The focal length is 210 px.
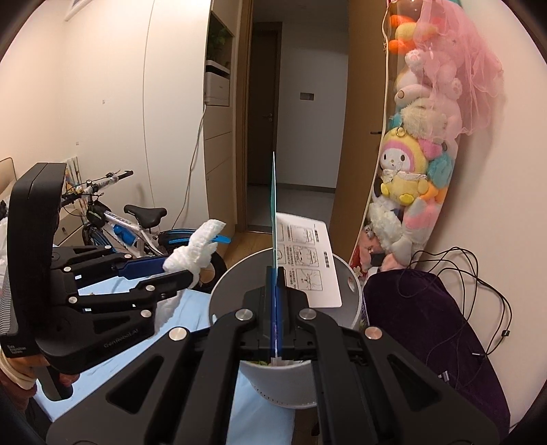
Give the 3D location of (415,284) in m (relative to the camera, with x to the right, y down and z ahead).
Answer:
(0.418, 0.191, 0.494)

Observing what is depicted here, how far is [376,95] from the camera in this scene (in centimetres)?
79.8

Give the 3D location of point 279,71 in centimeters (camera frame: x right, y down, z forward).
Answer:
(8.7, -185.5, 216.1)

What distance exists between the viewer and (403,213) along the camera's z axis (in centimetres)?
52.6

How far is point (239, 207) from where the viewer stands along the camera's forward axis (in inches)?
70.57

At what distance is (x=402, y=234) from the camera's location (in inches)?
21.05

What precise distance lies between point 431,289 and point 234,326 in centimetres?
65.1

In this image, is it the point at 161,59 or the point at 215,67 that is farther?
the point at 215,67

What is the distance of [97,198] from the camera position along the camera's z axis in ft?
2.981

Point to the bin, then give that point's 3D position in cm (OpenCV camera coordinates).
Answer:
(226, 284), at (-7.7, 10.7, 33.2)

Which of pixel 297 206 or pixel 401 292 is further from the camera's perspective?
pixel 297 206

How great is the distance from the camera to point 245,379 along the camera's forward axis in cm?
38.9

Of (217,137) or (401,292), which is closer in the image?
(401,292)

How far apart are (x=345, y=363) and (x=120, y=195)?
1610 millimetres

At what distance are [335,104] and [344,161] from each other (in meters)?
1.386

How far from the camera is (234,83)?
1277 millimetres

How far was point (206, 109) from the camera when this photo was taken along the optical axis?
37.59 inches

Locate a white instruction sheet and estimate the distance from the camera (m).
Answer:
[311, 260], 0.181 m

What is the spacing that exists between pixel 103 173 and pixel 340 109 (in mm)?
2631
